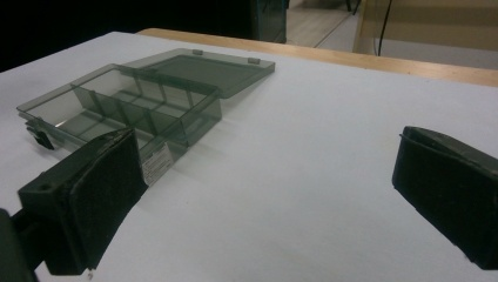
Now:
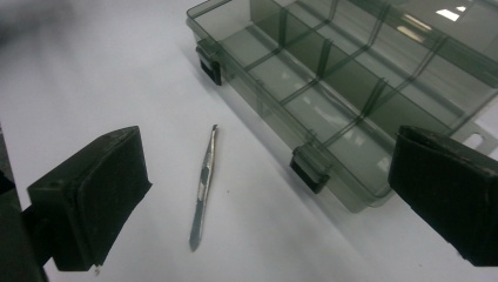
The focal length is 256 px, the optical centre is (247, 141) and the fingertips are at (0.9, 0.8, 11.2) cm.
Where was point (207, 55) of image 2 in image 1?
[33, 129]
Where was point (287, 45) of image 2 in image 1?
[110, 115]
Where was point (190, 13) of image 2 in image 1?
[21, 108]
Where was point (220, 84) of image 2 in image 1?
[52, 148]
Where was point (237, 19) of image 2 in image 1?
[71, 108]
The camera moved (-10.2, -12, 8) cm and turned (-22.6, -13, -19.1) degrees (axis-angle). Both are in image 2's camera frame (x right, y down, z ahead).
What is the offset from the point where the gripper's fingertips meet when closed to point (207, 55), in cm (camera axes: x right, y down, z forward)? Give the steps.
Match in image 1: (33, 129)
Lens distortion: small
Corrected for the turn = (33, 129) rotated by (22.6, 13, 19.1) degrees = (125, -32)
Parallax in y = -32 - 55 = -87 px
Pixels from centre = -32 - 141 = -173 px
Depth = (focal length * move down - pixels from centre * move ahead) / parallax = (256 * (-12) - (-173) * 8) / (-87) = (-3072 - (-1384)) / (-87) = -1688 / (-87) = 19.4 cm
Right of the camera = (x - centre x) * depth / focal length = (207 - 247) * 19.4 / 256 = -3.0 cm
Down from the camera = (y - centre y) * depth / focal length = (55 - 141) * 19.4 / 256 = -6.5 cm
Offset = (right, down, depth) - fingertips = (-3.0, -6.5, 19.4) - (0.9, 0.8, 11.2) = (-3.9, -7.3, 8.2) cm
Would the fingertips close on that exact spot? no
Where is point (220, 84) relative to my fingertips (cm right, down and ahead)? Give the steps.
Match in image 1: (52, 148)
Lens distortion: small
Corrected for the turn = (52, 148) rotated by (22.6, 13, 19.1) degrees = (140, -6)
Parallax in y = -6 - 84 = -90 px
Pixels from centre = -6 - 141 = -147 px
Depth = (focal length * move down - pixels from centre * move ahead) / parallax = (256 * (-12) - (-147) * 8) / (-90) = (-3072 - (-1176)) / (-90) = -1896 / (-90) = 21.1 cm
Right of the camera = (x - centre x) * depth / focal length = (220 - 247) * 21.1 / 256 = -2.2 cm
Down from the camera = (y - centre y) * depth / focal length = (84 - 141) * 21.1 / 256 = -4.7 cm
Offset = (right, down, depth) - fingertips = (-2.2, -4.7, 21.1) - (0.9, 0.8, 11.2) = (-3.1, -5.5, 9.9) cm
Would the fingertips close on that exact spot? no
